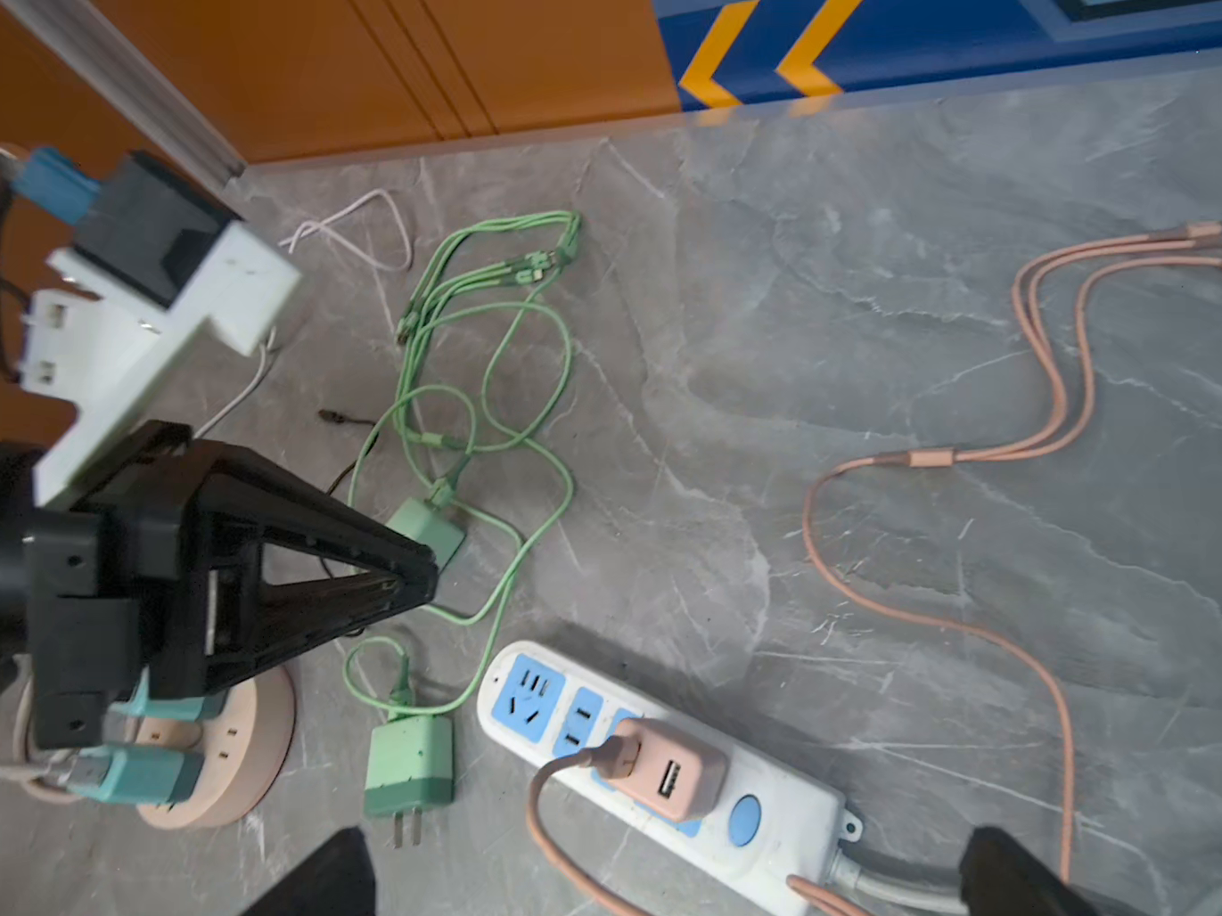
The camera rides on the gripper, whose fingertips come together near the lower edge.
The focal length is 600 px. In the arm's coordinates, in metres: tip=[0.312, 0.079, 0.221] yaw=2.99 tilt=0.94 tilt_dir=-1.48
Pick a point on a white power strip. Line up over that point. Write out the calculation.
White power strip: at (553, 705)
Going straight down, the gripper lands at: (805, 838)
Offset right in the picture ≈ -0.124 m
Offset up in the picture ≈ 0.056 m
Picture right, in the arm's axes = (cos(yaw), sin(yaw)) = (cos(2.99), sin(2.99)) = (-0.989, 0.151)
Picture up, in the arm's axes = (-sin(yaw), cos(yaw)) = (-0.151, -0.989)
Move = offset right * picture right + offset up * picture up = -0.124 * (-0.989, 0.151) + 0.056 * (-0.151, -0.989) = (0.114, -0.074) m
New position = tip + move = (0.312, 0.079) + (0.114, -0.074) = (0.426, 0.005) m
Distance to move = sqrt(0.114^2 + (-0.074)^2) = 0.136 m
Already lined up (within 0.02 m)? 0.136 >= 0.02, so no
